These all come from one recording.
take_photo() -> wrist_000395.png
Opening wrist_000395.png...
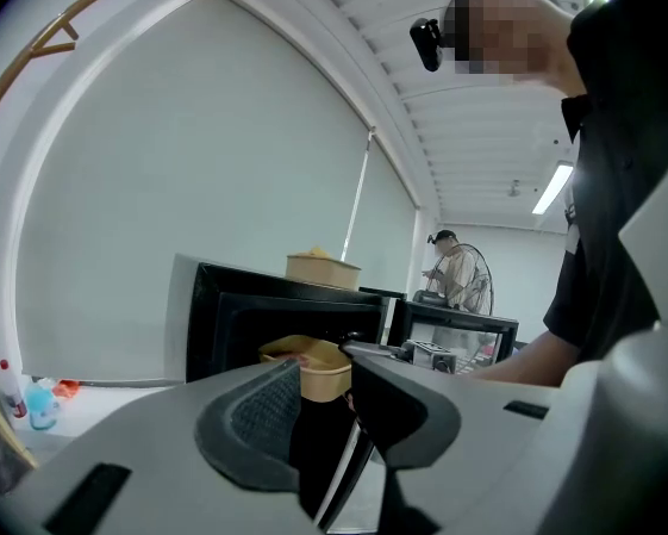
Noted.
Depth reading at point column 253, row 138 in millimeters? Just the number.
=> 728
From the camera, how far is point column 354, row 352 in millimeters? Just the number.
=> 250
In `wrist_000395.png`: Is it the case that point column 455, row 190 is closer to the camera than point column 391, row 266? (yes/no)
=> no
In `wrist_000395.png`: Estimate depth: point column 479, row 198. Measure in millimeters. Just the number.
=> 2473
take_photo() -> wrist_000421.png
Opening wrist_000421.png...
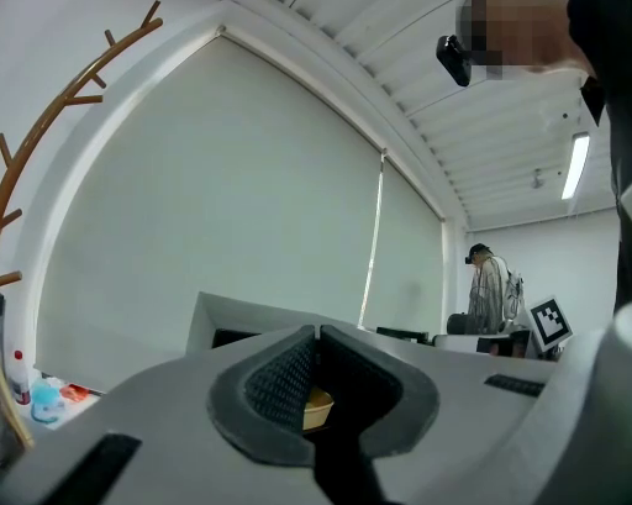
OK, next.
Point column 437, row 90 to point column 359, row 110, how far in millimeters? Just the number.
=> 766
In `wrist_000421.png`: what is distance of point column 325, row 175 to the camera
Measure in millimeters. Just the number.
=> 1172
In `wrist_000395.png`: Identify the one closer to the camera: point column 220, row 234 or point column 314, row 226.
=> point column 220, row 234
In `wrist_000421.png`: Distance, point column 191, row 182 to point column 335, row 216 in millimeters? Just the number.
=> 851
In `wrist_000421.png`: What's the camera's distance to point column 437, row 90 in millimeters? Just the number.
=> 1110
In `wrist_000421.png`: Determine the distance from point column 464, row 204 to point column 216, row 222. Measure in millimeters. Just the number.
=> 3507
